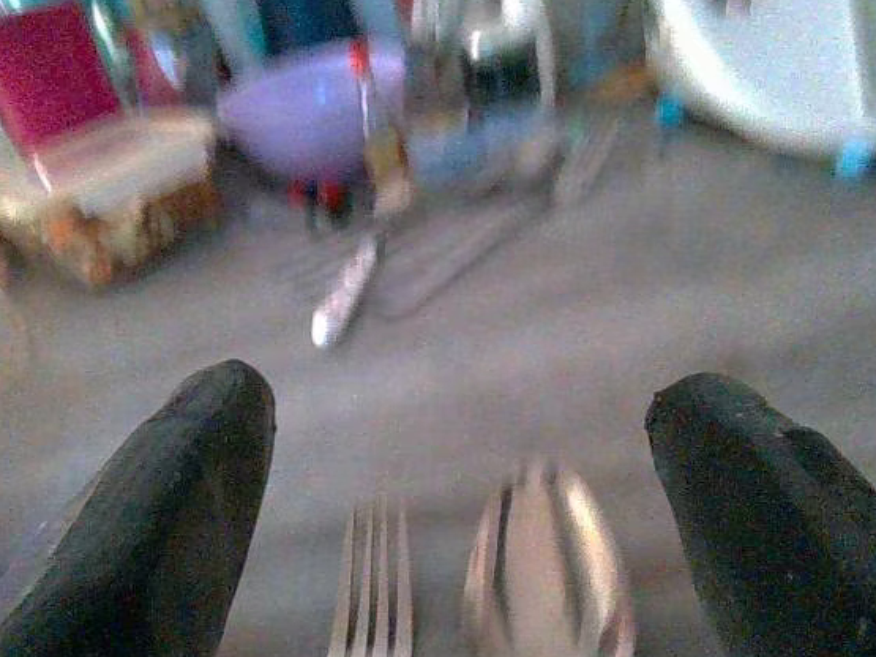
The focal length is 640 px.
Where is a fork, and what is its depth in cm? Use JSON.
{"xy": [366, 653], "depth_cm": 16.0}
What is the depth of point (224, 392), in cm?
8.8
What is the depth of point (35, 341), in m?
0.357
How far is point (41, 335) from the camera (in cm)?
36.3
